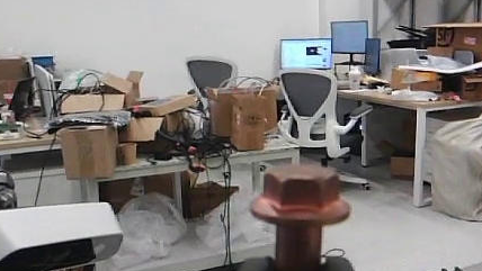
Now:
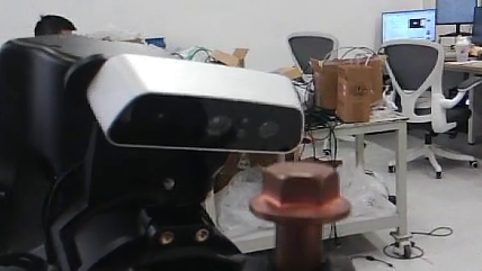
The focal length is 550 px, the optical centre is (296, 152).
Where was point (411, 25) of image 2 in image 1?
[308, 52]
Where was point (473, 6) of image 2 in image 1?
[364, 37]
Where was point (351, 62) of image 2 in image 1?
[246, 91]
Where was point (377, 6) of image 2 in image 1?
[276, 33]
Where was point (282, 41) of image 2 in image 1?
[180, 63]
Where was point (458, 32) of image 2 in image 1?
[352, 61]
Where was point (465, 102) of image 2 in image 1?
[358, 128]
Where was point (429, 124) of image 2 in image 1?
[324, 149]
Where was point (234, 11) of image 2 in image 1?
[130, 34]
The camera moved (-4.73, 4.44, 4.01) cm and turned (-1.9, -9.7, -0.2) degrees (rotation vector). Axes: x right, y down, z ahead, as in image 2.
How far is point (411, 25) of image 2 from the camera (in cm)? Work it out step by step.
Same point in image 1: (308, 52)
Lens distortion: small
Corrected for the turn = (308, 52) rotated by (1.9, 9.7, 0.2) degrees = (403, 31)
Parallax in x = 403 − 411 = -8 px, too small to triangulate
Depth by eye ≈ 424.9 cm
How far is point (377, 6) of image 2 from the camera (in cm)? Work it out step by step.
Same point in image 1: (276, 33)
Lens distortion: small
Corrected for the turn = (276, 33) rotated by (1.9, 9.7, 0.2) degrees = (370, 13)
Parallax in x = 370 − 377 = -7 px, too small to triangulate
Depth by eye ≈ 419.3 cm
